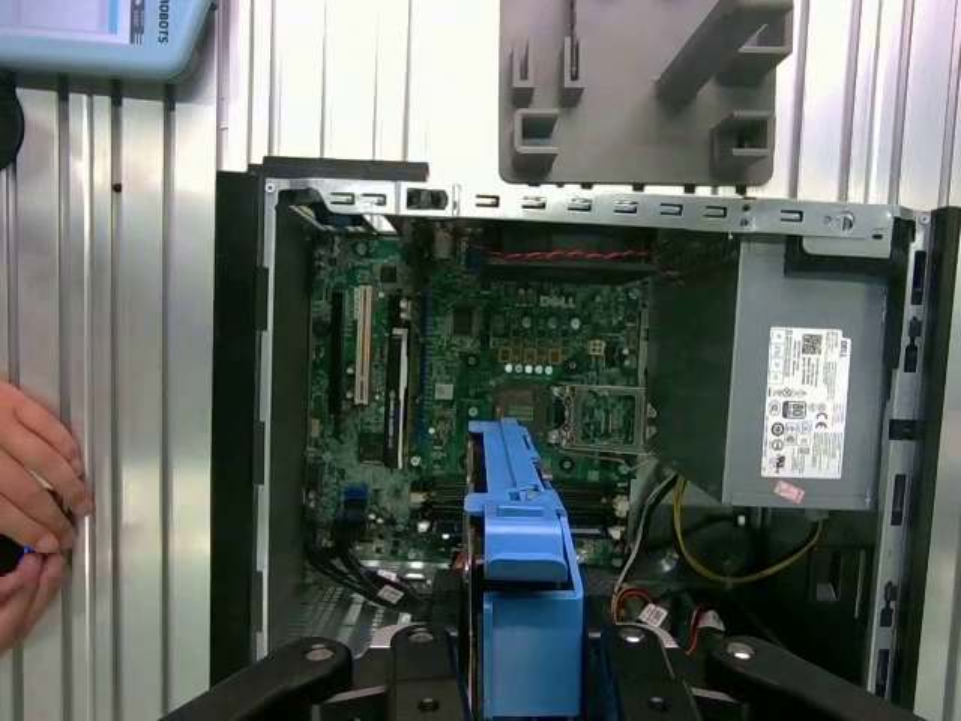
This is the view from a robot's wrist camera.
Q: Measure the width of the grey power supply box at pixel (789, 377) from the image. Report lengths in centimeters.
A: Looks like 15.2 cm.
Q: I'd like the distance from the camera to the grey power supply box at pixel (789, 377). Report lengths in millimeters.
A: The camera is 305 mm from the grey power supply box at pixel (789, 377).
